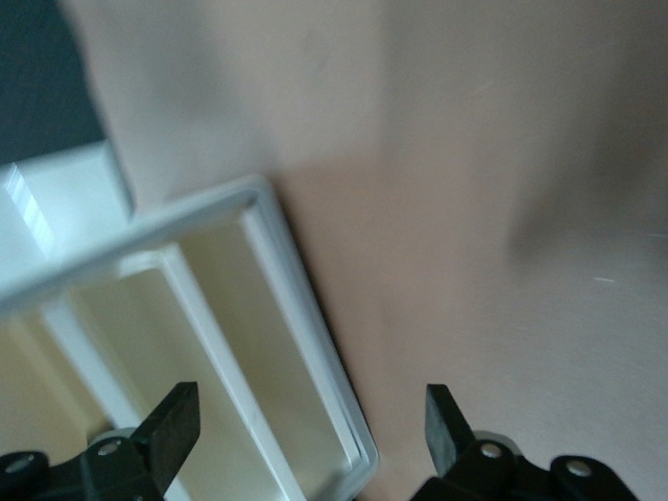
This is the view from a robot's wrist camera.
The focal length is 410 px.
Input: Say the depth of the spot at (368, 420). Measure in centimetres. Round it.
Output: Roughly 35 centimetres.
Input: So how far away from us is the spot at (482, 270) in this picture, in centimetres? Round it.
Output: Roughly 19 centimetres.
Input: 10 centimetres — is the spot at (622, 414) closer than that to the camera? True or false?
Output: False.
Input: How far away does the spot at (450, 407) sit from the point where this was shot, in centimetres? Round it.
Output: Roughly 13 centimetres.
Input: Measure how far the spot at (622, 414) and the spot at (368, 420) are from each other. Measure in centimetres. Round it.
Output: Roughly 22 centimetres.
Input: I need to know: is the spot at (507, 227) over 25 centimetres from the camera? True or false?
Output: False.
